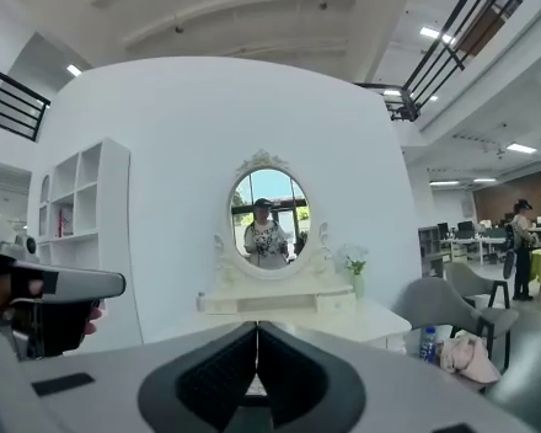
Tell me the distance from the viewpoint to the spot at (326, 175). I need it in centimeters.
About 105.3 cm
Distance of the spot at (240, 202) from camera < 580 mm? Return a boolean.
False
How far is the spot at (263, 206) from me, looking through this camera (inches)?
About 41.4 in
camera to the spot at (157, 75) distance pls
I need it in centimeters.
About 124.3 cm
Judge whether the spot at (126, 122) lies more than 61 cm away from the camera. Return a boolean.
True
